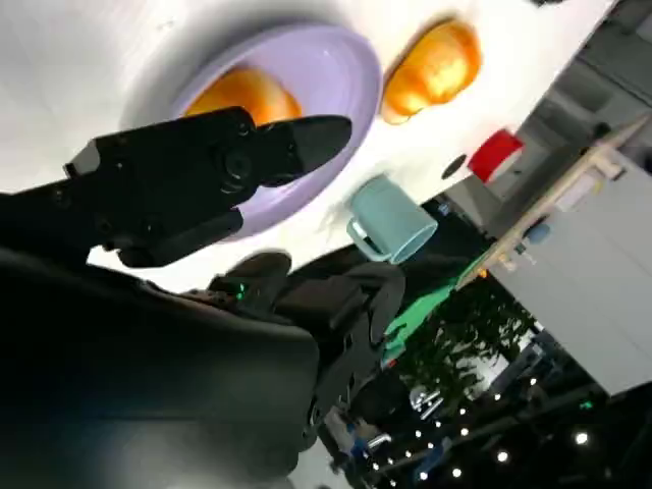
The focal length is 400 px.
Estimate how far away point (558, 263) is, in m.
2.29
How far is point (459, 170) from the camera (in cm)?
73.6
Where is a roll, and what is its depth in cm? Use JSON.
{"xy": [239, 96], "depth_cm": 22.5}
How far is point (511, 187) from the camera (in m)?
2.08
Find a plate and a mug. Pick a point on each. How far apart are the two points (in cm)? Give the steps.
Plate: pixel (335, 61), depth ≈ 27.9 cm
Mug: pixel (392, 220), depth ≈ 48.9 cm
Difference in the image plane ≈ 12.3 cm
Depth difference = 48.9 - 27.9 = 21.0 cm
Total distance = sqrt(difference in the image plane^2 + depth difference^2) = sqrt(12.3^2 + 21.0^2) = 24.3 cm
